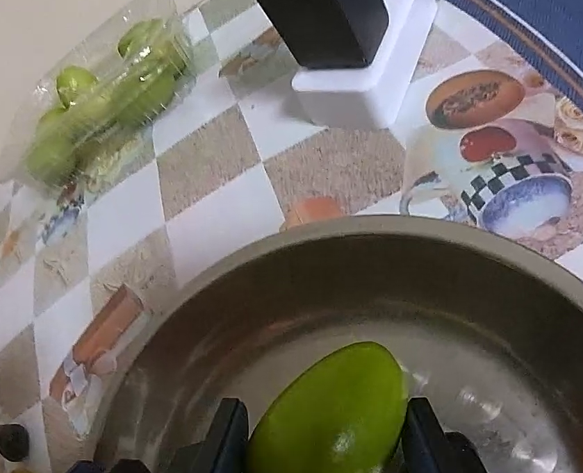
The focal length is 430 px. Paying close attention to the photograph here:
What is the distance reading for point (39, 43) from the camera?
35.3cm

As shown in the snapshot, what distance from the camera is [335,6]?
0.16 m

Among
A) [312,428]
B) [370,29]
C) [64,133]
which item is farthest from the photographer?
[64,133]

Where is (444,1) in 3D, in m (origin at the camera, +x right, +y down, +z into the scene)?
(0.095, -0.159, 0.237)

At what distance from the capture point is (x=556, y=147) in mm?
161

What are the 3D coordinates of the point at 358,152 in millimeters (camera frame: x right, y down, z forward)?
(32, -42, 207)

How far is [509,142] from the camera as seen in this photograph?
172mm

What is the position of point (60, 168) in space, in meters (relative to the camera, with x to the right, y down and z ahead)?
(-0.185, -0.060, 0.305)

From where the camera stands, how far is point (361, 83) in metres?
0.19

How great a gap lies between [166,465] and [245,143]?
17.7 cm

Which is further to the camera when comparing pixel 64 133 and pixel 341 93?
pixel 64 133

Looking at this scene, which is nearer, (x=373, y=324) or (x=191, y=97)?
(x=373, y=324)

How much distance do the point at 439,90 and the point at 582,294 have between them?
0.14 metres

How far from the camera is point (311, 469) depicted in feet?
0.30

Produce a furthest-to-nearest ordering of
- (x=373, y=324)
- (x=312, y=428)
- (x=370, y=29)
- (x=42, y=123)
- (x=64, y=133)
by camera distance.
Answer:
1. (x=42, y=123)
2. (x=64, y=133)
3. (x=370, y=29)
4. (x=373, y=324)
5. (x=312, y=428)

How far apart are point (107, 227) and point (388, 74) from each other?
198 millimetres

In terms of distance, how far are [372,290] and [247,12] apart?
0.919 ft

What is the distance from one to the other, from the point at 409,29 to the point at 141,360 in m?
0.21

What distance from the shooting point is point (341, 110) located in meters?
0.21

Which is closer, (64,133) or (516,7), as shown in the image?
(516,7)

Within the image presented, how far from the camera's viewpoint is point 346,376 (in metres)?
0.10

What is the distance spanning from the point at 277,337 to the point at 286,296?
19 millimetres

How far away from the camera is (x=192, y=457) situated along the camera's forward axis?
88 millimetres
